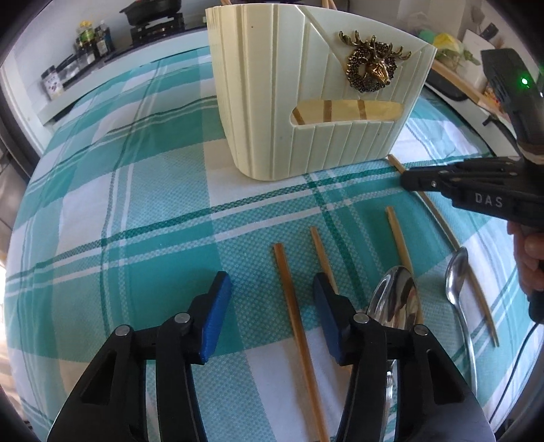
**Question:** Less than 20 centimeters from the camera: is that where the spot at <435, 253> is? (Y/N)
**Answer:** Y.

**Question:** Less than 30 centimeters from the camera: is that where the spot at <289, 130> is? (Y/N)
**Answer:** Y.

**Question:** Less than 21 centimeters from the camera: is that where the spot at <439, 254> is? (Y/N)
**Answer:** Y.

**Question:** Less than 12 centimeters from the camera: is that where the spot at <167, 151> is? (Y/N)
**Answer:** N.

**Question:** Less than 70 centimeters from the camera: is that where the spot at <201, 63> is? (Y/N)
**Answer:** Y.

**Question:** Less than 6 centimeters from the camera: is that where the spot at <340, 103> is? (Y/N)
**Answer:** N.

